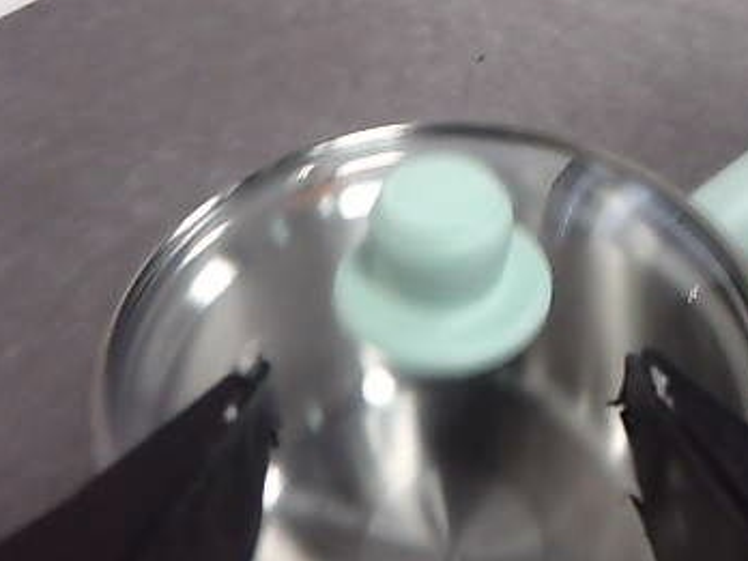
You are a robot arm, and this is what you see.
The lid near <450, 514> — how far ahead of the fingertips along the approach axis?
10 cm

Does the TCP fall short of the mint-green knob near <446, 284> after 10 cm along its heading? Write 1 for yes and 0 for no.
0

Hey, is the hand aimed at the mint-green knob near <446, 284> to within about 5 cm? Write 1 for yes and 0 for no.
1

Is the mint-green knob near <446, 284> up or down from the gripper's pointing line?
down

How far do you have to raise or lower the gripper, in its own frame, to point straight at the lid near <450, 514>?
down by 10 cm

